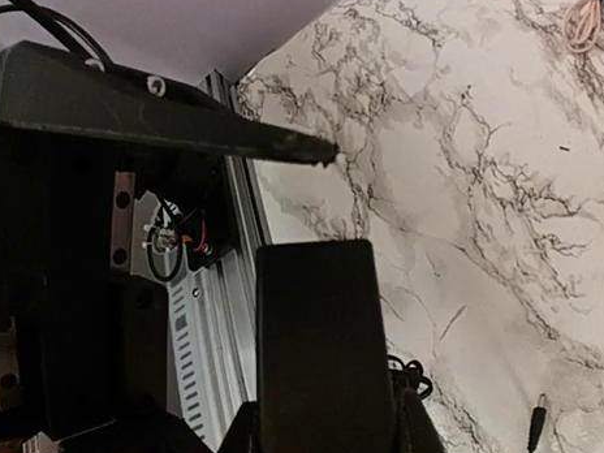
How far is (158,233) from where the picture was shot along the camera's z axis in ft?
1.79

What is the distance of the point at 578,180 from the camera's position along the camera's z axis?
10.33 inches

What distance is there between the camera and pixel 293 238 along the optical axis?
0.41 m

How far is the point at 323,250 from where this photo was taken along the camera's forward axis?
0.10m

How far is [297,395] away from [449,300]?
0.781 feet

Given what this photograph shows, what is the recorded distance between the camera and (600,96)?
26.8 centimetres

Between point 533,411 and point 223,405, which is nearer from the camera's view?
point 533,411

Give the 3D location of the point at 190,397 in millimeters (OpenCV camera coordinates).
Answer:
(-108, 167, 408)

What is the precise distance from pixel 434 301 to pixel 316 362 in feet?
0.78

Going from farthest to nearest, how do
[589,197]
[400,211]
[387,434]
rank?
[400,211] → [589,197] → [387,434]

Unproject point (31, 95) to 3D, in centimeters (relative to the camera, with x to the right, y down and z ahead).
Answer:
(-6.1, -2.8, 8.5)

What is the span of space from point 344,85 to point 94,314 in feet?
1.22

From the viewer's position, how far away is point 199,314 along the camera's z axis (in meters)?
0.44

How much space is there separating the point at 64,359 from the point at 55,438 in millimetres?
28

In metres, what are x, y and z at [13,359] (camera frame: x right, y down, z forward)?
(-0.089, 0.043, 0.115)

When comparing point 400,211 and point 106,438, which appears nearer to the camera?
point 106,438

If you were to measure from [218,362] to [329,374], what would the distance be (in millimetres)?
348

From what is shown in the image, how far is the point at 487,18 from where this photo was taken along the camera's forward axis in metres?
0.36

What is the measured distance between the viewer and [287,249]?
0.10 m

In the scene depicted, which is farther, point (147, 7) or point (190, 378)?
point (147, 7)

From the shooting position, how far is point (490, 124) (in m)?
0.32

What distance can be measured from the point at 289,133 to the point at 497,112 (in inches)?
11.62

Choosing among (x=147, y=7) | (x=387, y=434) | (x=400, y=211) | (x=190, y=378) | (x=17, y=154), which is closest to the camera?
(x=387, y=434)
